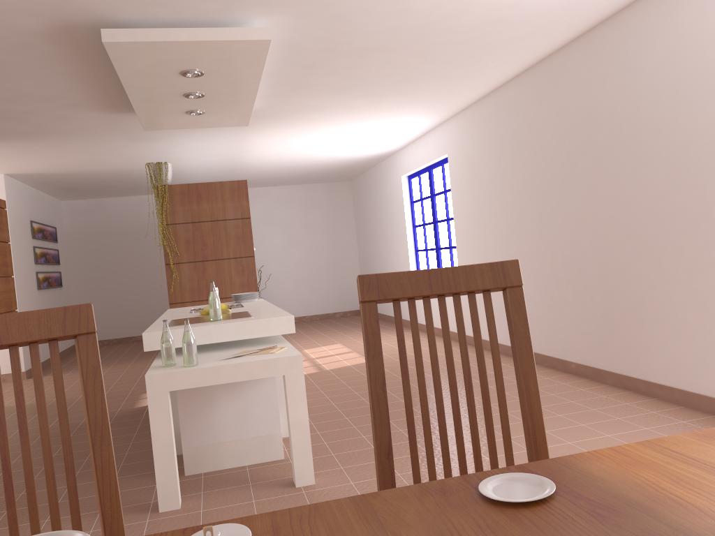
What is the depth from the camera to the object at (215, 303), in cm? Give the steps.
Edges: (211, 281), (216, 320)
Physical size parallel to the image plane ≈ 23.5 cm
Size in the image = √((216 - 211)² + (320 - 281)²) = 39 px
Focal length ≈ 620 px
Distance = focal length × physical size / size in the image = 620 × 23.5 / 39 = 373.6 cm
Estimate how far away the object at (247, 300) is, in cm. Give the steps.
Edges: (232, 300), (258, 299)
Physical size parallel to the image plane ≈ 22.8 cm
Size in the image = √((258 - 232)² + (300 - 299)²) = 26 px
Distance = focal length × physical size / size in the image = 620 × 22.8 / 26 = 543.7 cm
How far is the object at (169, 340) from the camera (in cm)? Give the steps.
Edges: (165, 319), (169, 366)
Physical size parallel to the image plane ≈ 23.5 cm
Size in the image = √((169 - 165)² + (366 - 319)²) = 47 px
Distance = focal length × physical size / size in the image = 620 × 23.5 / 47 = 310.0 cm
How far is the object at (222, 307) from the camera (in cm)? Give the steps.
Edges: (202, 308), (230, 308)
Physical size parallel to the image plane ≈ 19.0 cm
Size in the image = 230 - 202 = 28 px
Distance = focal length × physical size / size in the image = 620 × 19.0 / 28 = 420.7 cm
